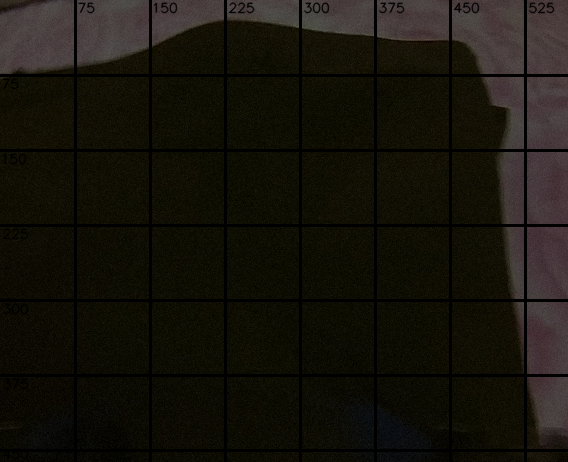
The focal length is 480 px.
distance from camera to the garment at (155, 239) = 21.5 cm
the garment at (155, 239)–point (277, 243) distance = 5.6 cm
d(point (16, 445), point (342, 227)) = 16.2 cm
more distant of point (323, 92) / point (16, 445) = Point (323, 92)
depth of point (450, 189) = 22.0 cm
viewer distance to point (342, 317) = 18.7 cm
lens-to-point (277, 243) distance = 20.9 cm
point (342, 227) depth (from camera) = 21.0 cm
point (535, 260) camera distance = 20.0 cm
